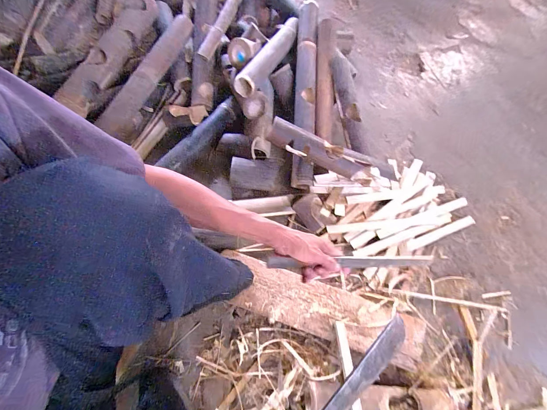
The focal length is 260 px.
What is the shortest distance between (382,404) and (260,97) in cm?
78.9

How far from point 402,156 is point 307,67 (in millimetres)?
440

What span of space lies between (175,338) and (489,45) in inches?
62.04

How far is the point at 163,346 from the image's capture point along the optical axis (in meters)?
0.585

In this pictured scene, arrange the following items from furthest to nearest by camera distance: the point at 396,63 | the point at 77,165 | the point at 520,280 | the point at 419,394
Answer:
the point at 396,63, the point at 520,280, the point at 419,394, the point at 77,165

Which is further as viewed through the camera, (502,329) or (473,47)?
(473,47)

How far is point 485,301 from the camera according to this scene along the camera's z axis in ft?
2.317

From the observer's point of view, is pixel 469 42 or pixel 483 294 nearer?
pixel 483 294

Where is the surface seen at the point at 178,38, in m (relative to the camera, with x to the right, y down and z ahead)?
(-0.338, -0.584, 0.907)

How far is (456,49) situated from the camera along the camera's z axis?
3.671ft

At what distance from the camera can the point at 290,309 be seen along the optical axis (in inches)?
23.85

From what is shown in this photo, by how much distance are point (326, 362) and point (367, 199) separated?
44.4cm

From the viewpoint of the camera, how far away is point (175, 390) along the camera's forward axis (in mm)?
543

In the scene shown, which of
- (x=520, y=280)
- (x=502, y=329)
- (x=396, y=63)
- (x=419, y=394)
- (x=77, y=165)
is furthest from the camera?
(x=396, y=63)

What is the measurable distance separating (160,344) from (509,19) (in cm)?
182.0

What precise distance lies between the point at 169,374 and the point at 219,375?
0.370 feet

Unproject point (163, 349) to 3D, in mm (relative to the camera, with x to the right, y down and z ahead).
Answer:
(-258, 339, 581)

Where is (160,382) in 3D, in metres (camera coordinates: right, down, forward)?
(-0.250, 0.391, 0.544)

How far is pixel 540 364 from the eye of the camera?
2.162 feet

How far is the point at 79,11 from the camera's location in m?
1.040

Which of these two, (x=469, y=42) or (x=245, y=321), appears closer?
(x=245, y=321)

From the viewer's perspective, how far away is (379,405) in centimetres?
53.0

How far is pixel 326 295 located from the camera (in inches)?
24.65
